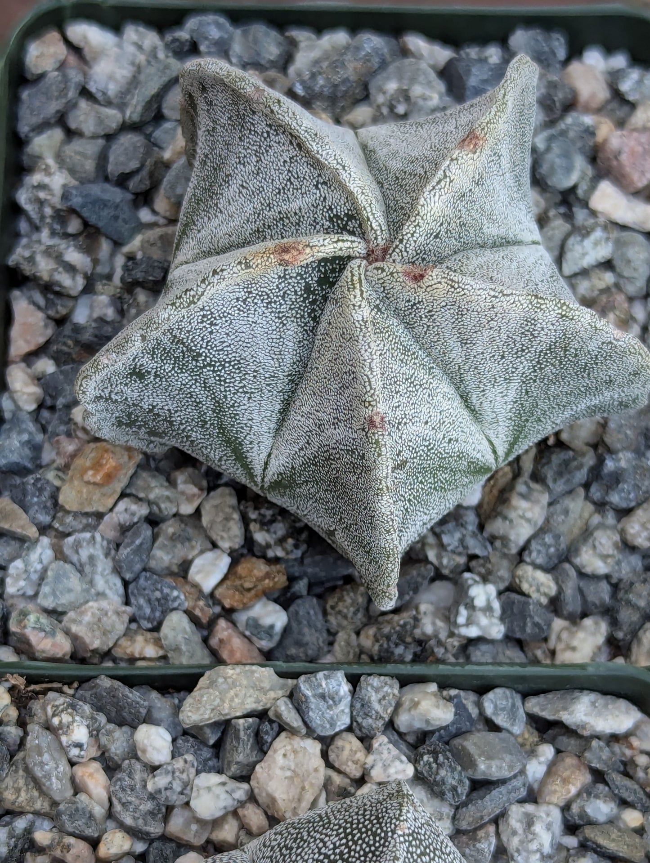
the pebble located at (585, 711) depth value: 0.177 m
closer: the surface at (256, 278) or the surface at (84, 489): The surface at (256, 278)
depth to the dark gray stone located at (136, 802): 0.172 m
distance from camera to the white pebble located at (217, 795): 0.173 m
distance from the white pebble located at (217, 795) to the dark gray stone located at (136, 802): 0.011 m
